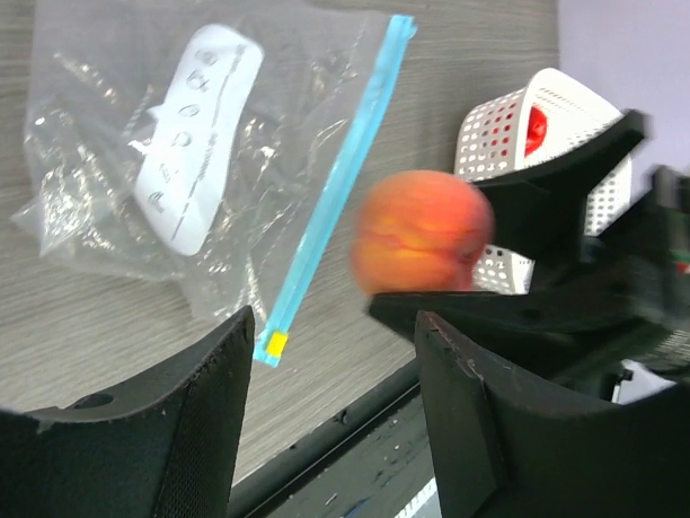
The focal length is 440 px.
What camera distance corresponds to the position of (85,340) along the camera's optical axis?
0.790 ft

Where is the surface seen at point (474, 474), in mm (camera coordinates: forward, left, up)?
(86, -25, -42)

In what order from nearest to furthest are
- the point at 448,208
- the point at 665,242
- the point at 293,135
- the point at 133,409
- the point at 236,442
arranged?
the point at 133,409, the point at 236,442, the point at 665,242, the point at 448,208, the point at 293,135

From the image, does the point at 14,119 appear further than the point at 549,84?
No

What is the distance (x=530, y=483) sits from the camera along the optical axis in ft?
0.208

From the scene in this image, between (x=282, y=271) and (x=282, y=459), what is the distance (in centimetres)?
18.9

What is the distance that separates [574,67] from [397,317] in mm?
631

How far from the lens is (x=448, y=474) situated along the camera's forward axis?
10.5 centimetres

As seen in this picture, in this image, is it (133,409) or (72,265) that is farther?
(72,265)

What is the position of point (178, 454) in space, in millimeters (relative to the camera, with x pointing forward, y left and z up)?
(77, 29, -34)

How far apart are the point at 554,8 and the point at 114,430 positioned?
0.732 meters

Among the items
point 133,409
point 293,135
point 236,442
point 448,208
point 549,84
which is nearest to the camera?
point 133,409

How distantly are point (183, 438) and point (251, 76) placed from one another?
0.579ft

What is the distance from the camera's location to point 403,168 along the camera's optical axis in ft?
1.347

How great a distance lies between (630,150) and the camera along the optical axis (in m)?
0.201

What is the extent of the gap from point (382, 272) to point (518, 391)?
13.6 cm

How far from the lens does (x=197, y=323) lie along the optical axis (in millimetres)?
285

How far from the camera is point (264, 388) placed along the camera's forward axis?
0.325m

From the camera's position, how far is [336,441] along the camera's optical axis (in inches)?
15.51

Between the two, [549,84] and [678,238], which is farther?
[549,84]

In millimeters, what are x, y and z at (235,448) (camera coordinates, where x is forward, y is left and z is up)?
(118, 30, -51)

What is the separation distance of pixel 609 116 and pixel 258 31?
0.471 metres

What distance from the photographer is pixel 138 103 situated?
9.82 inches
